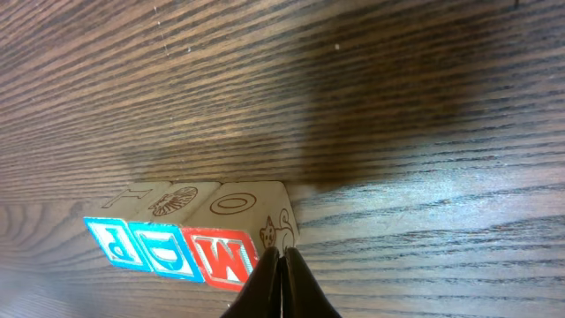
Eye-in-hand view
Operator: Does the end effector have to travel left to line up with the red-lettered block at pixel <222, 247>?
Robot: yes
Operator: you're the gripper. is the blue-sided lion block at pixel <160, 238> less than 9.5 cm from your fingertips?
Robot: yes
